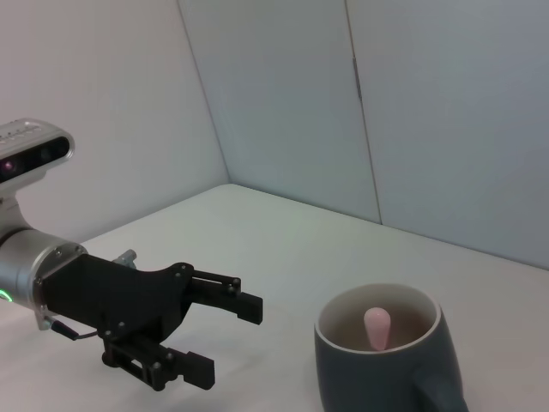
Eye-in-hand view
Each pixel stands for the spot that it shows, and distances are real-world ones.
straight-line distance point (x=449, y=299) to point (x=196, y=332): 0.247m
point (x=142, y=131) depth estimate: 0.868m
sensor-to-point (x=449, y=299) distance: 0.480m
